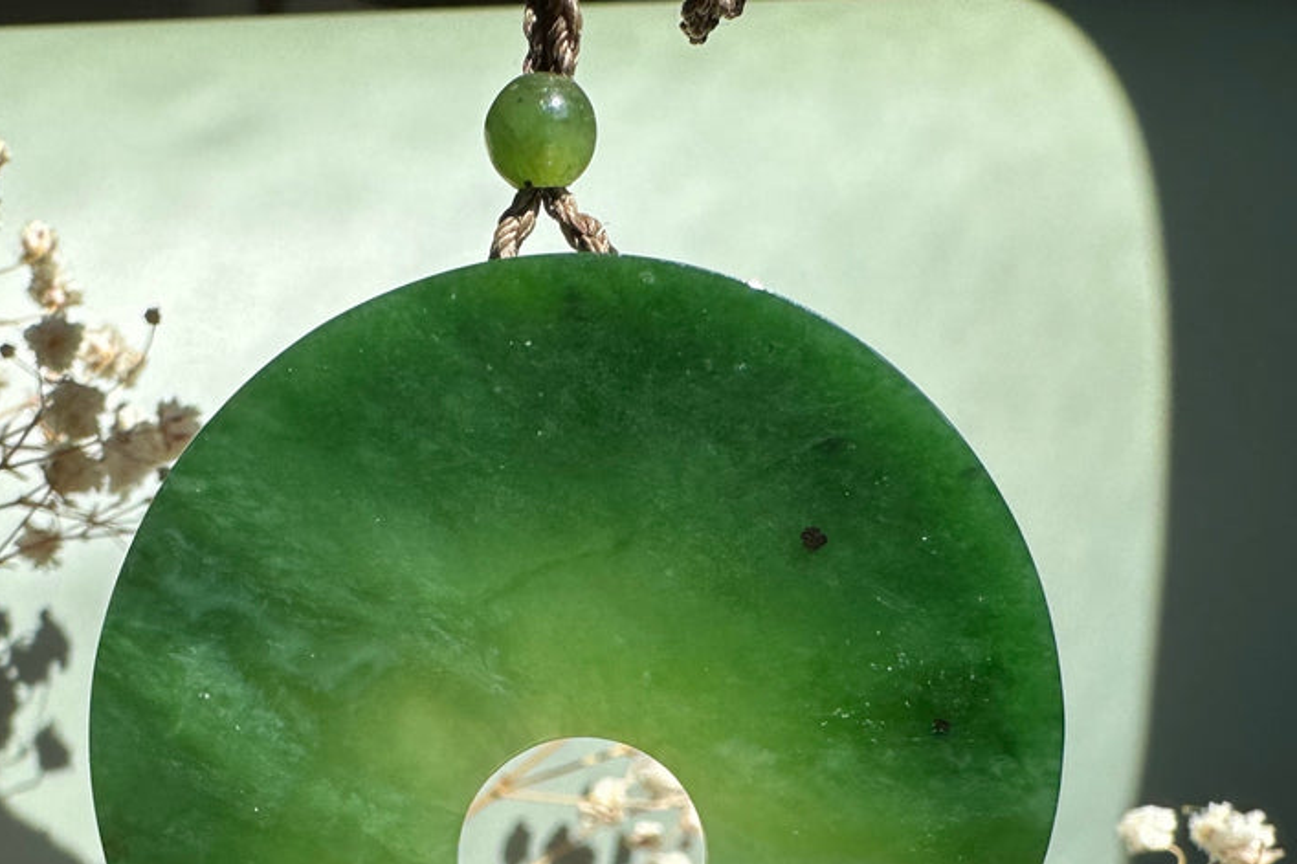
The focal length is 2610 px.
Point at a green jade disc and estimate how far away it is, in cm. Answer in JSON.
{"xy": [525, 622], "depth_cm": 13.1}
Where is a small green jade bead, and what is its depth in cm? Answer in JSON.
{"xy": [540, 131], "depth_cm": 13.9}
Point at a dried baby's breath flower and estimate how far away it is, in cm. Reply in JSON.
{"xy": [1233, 837], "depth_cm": 16.4}
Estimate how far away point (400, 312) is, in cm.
13.1
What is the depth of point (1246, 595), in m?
0.188
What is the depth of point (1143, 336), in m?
0.190
